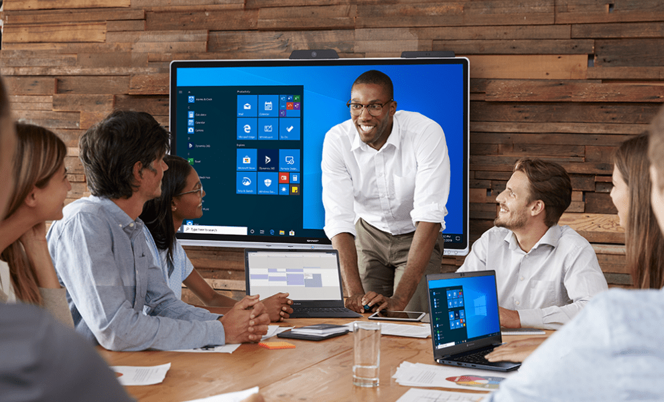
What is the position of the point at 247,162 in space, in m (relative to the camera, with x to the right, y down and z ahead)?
(-0.54, -0.25, 3.65)

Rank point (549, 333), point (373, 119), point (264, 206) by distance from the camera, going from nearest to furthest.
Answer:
1. point (549, 333)
2. point (373, 119)
3. point (264, 206)

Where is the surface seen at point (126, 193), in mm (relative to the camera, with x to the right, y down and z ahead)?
(-670, -23, 1868)

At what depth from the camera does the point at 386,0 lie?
3.56 m

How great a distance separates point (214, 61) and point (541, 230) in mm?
2295

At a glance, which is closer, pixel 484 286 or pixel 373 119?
pixel 484 286

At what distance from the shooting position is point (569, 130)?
3303mm

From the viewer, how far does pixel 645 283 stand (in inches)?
57.1

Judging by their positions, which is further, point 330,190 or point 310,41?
point 310,41

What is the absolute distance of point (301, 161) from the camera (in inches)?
141

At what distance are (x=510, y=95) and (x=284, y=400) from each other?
265 centimetres

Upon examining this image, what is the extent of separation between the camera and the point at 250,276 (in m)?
2.26

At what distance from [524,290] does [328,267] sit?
2.63 feet

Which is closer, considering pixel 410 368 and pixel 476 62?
pixel 410 368

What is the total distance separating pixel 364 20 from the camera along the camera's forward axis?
141 inches

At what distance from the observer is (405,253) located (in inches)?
118

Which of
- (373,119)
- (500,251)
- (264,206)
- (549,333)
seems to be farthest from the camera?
(264,206)

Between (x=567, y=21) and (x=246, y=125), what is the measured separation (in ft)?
6.61

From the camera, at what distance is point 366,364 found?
4.38 ft

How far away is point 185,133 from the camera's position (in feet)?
12.2

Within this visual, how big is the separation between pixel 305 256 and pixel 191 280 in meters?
0.66

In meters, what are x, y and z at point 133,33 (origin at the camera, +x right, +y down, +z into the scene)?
(-1.36, -1.15, 3.93)

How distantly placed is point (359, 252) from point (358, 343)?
5.83 feet
